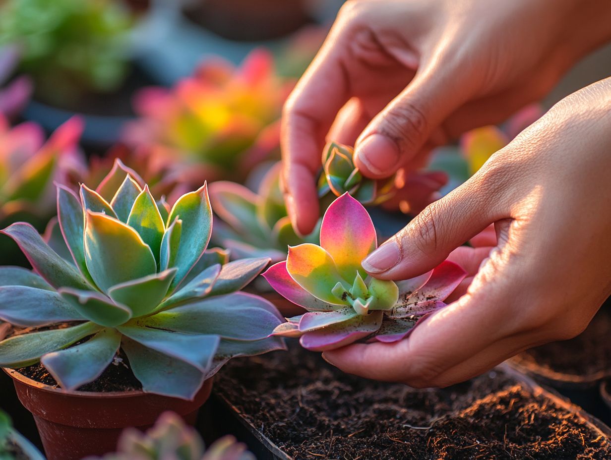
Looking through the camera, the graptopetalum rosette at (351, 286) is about 18 in away.
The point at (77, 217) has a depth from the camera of 18 in.
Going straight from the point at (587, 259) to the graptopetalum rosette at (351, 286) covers 4 in.
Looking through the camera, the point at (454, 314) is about 16 in away.
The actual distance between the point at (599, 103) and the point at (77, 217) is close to 10 in.
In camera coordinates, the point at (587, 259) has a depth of 16 in.
